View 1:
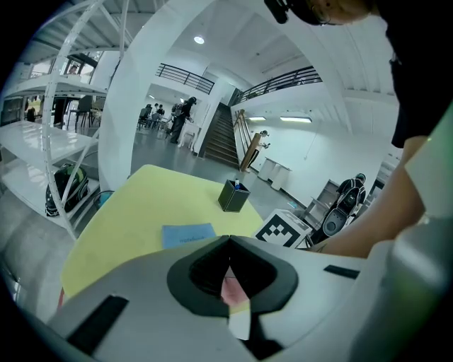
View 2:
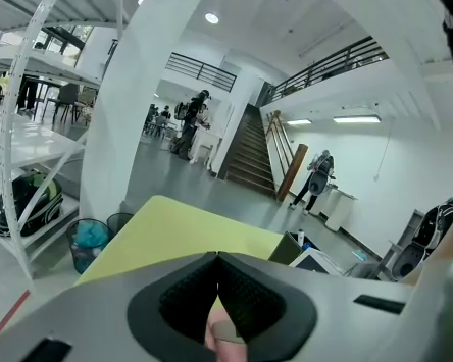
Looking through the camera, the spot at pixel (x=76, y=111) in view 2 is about seven feet away.
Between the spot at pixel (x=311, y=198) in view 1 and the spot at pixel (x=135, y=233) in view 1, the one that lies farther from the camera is the spot at pixel (x=311, y=198) in view 1.
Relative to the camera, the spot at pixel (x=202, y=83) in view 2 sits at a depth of sixteen feet.
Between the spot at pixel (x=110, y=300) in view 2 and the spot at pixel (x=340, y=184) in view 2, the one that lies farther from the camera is the spot at pixel (x=340, y=184) in view 2.
